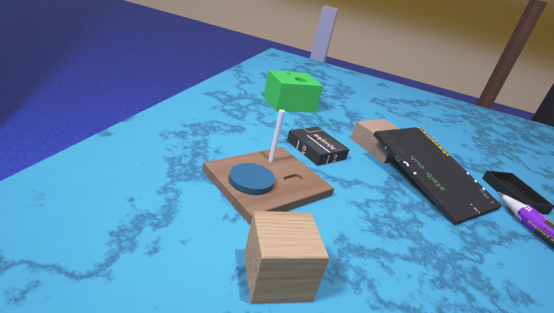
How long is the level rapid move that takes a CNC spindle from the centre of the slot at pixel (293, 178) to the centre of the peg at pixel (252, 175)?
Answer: 4.2 cm.
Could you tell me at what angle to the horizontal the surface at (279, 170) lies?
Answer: 0°.
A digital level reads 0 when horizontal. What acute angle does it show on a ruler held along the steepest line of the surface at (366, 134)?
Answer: 90°.
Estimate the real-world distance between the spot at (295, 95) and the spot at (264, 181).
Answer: 21.2 cm.
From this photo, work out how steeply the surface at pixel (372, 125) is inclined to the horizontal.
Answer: 0°.
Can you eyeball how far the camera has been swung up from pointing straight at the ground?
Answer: 61°.
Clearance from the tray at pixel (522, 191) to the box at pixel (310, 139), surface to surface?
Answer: 17.7 cm.
